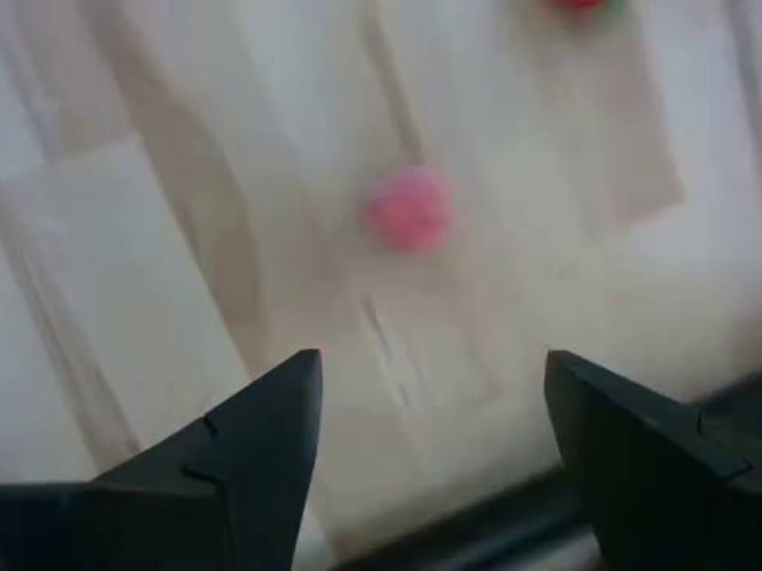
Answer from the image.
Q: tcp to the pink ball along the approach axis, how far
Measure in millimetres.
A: The pink ball is 83 mm ahead.
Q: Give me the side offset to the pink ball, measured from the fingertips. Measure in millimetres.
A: Around 7 mm left.
